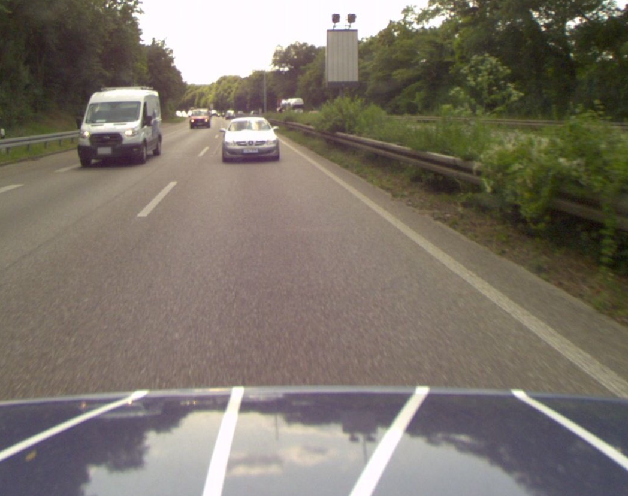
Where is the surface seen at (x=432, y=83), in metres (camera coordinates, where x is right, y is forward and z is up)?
(12.39, 58.17, 17.55)

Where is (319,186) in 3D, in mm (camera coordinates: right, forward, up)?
(34, 11339, 1284)

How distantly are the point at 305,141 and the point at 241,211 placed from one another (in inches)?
572

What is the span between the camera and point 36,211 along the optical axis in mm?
9367

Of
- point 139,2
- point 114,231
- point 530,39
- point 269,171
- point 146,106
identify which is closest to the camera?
point 114,231

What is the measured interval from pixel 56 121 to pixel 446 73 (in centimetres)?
3930

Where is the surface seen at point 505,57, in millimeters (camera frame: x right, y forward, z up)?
(13641, 39565, 13746)

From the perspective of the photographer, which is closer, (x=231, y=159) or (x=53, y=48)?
(x=231, y=159)

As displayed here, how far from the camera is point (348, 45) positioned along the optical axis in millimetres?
20995

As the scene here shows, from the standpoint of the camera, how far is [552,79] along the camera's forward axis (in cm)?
3743

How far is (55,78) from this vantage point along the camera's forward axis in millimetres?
35353

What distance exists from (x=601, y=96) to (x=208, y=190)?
28.8 meters

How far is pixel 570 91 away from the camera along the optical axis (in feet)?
117

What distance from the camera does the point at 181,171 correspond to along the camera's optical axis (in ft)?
49.3

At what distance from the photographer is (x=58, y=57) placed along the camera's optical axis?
114 ft

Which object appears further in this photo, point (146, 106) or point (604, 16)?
point (604, 16)

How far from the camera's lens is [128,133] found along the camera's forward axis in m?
15.4

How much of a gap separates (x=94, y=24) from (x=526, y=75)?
3430 cm

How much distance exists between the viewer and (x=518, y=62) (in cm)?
3792

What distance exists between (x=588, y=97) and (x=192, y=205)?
30.6 meters

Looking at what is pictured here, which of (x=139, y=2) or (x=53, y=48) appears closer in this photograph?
(x=53, y=48)

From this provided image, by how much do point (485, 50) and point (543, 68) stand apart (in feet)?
29.4

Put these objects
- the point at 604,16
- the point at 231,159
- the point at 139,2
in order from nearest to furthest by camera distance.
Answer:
1. the point at 231,159
2. the point at 604,16
3. the point at 139,2
